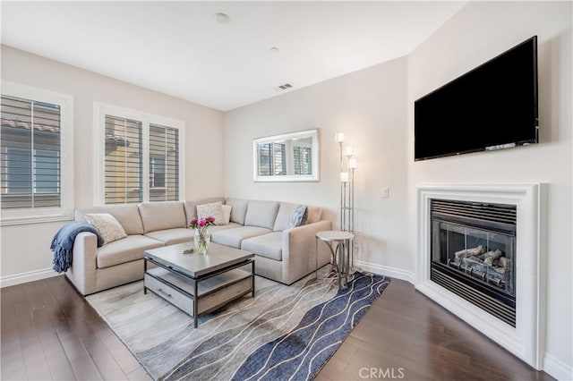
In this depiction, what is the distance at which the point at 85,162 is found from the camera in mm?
3312

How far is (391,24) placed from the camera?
2.35 metres

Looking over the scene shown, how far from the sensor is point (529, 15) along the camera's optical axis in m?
1.66

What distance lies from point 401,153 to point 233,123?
3385mm

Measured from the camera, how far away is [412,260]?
2.91 m

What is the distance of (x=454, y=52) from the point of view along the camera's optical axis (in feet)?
7.45

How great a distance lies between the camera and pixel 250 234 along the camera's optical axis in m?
3.45

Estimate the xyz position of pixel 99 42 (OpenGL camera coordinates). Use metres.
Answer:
(-2.06, 1.63, -2.63)

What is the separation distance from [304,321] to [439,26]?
313 centimetres

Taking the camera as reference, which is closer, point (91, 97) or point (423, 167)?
point (423, 167)

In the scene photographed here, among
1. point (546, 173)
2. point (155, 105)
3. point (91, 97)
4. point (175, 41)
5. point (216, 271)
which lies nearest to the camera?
point (546, 173)

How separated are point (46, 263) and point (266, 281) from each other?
278 cm

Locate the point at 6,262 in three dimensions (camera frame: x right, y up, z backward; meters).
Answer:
(-3.21, -0.83, -2.74)

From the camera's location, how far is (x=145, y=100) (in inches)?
155

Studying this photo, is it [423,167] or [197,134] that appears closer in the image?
[423,167]

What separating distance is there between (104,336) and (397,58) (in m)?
4.10

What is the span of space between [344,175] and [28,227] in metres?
3.94

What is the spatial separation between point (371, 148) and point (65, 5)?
136 inches

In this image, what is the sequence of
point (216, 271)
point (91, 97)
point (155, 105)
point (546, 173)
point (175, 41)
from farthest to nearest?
point (155, 105) → point (91, 97) → point (175, 41) → point (216, 271) → point (546, 173)

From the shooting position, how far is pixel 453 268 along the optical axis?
7.68 ft

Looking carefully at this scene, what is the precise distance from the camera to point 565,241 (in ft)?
4.81

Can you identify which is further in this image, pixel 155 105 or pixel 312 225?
pixel 155 105

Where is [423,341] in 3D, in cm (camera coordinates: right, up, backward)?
(104, -115, -182)
